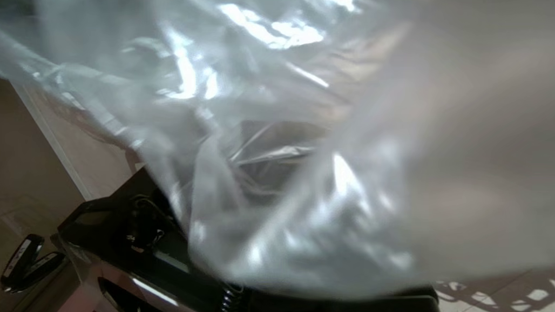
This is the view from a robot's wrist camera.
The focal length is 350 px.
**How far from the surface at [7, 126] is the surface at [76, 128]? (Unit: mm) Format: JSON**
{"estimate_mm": 135}

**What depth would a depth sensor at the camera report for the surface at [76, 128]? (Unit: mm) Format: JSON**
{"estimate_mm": 784}

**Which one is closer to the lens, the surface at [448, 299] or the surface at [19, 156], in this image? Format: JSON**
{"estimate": "surface at [448, 299]"}

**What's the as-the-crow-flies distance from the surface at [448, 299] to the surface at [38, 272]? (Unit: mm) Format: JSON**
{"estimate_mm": 617}

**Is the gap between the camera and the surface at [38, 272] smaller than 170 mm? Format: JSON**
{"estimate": false}

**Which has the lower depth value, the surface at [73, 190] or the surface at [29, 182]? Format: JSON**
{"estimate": "surface at [29, 182]"}

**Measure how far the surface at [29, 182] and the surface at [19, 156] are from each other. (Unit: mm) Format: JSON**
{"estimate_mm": 85}

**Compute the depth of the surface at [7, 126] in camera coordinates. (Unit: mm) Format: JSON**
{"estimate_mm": 763}

